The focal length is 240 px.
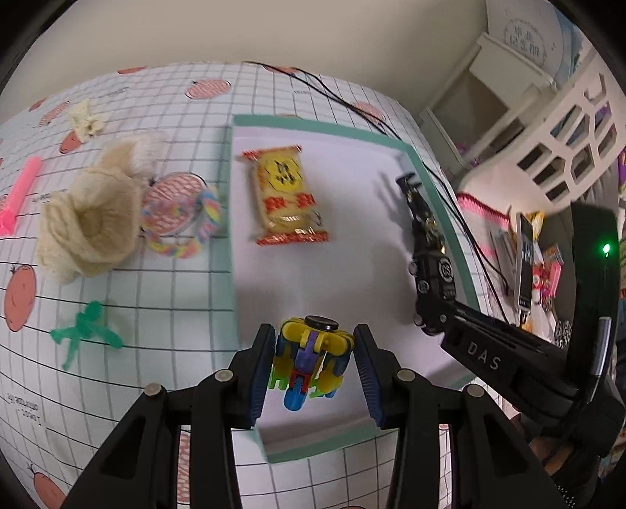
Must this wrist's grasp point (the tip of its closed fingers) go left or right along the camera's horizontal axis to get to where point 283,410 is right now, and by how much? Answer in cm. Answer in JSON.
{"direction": "left", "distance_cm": 2.0}

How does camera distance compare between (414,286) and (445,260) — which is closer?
(445,260)

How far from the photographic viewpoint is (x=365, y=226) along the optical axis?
0.752 feet

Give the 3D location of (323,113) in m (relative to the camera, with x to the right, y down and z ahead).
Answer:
(0.017, -0.224, 0.294)

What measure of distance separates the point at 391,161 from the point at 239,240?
0.23m

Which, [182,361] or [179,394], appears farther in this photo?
[182,361]

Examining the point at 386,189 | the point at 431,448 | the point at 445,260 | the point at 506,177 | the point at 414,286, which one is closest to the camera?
the point at 431,448

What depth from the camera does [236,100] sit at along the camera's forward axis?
0.25m

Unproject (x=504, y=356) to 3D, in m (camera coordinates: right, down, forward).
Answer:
(0.083, 0.038, 0.073)

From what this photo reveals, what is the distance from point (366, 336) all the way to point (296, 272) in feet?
0.33

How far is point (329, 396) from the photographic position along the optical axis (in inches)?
4.32

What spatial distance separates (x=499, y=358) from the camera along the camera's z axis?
0.248ft

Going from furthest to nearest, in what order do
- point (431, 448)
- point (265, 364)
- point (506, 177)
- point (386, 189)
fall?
point (506, 177) > point (386, 189) > point (265, 364) > point (431, 448)

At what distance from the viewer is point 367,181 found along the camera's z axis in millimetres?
256

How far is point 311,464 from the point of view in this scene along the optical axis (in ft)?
0.45

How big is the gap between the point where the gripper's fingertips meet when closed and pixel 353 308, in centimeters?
7.1

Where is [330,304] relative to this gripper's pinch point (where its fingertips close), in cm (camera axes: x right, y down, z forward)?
(1.5, -0.7, 5.8)

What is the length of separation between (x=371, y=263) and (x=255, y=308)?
0.366ft

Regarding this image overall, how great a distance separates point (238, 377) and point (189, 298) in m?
0.10

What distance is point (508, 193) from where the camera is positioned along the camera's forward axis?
338 mm

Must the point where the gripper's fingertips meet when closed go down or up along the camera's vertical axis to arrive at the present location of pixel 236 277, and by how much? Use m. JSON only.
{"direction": "up", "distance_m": 0.029}

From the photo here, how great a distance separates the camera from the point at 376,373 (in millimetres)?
79

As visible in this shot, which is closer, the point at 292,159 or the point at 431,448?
the point at 431,448

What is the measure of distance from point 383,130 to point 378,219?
199mm

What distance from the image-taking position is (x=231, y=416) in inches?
2.43

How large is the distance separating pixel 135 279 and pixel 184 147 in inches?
5.78

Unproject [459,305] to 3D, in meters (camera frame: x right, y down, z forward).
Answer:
(0.130, 0.032, 0.182)
